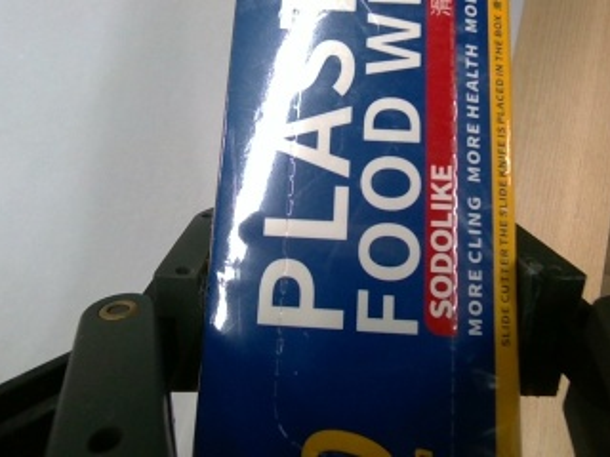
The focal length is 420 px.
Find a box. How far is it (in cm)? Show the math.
Location: (363, 345)
Edges: (214, 228), (513, 228)
Size in pixels = 513 − 214 = 299 px
Physical size ≈ 5.5 cm
Depth = focal length × physical size / size in pixels = 420 × 5.5 / 299 = 7.7 cm
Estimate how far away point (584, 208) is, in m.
0.210
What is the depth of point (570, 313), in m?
0.074
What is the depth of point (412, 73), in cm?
8.1
